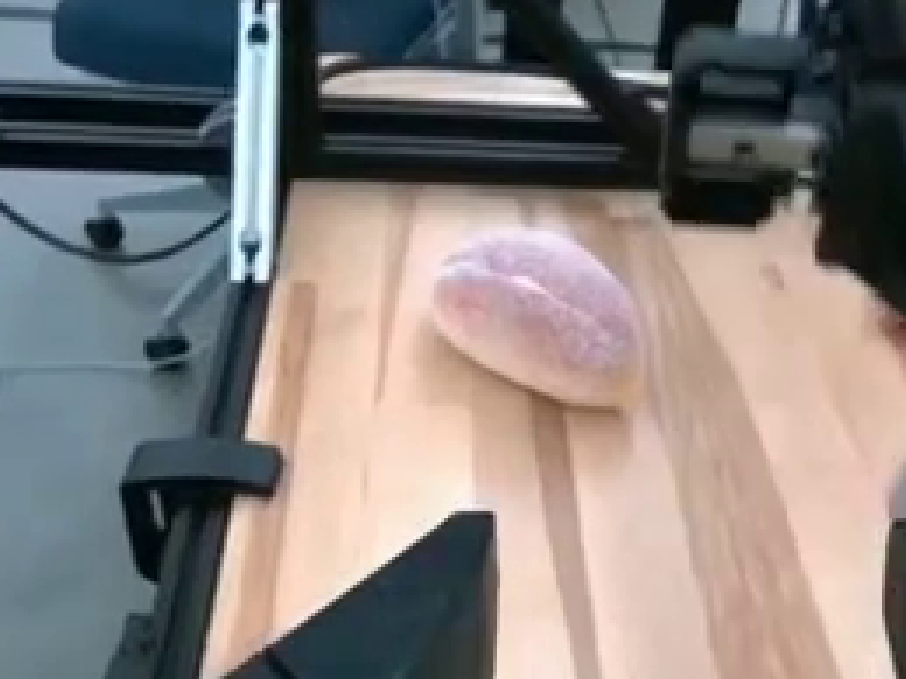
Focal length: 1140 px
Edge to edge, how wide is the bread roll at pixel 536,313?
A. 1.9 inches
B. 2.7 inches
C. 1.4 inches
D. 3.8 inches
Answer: B
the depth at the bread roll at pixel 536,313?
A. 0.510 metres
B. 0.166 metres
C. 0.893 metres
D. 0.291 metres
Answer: A
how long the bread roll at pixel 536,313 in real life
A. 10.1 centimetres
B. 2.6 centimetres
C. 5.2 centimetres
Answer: A
